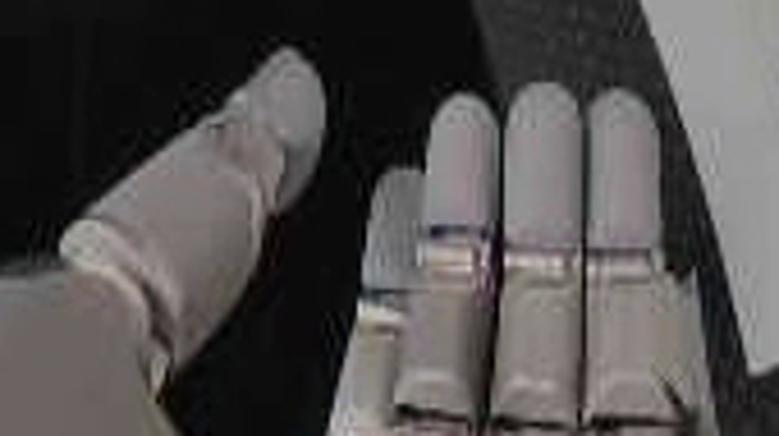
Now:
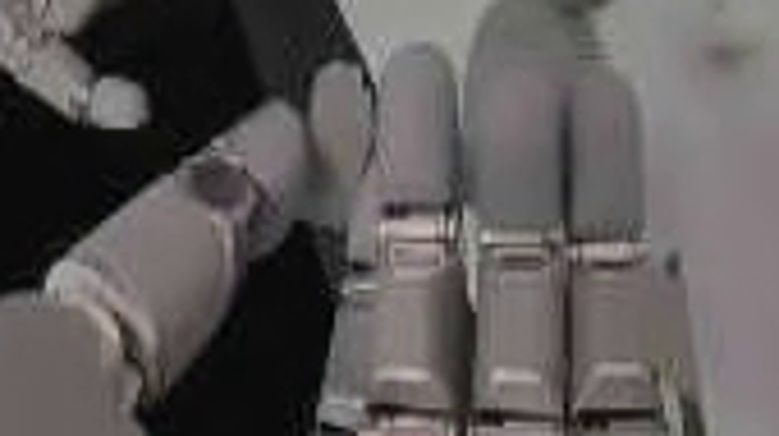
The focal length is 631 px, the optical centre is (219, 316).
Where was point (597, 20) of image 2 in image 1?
out of view
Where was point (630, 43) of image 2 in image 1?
out of view
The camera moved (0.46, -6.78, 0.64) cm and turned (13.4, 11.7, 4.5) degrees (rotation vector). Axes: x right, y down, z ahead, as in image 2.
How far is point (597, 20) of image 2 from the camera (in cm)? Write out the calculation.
Match in image 1: out of view, so can't triangulate
Depth ≈ 15.2 cm
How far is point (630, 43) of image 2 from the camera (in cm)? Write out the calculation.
Match in image 1: out of view, so can't triangulate
Depth ≈ 14.3 cm
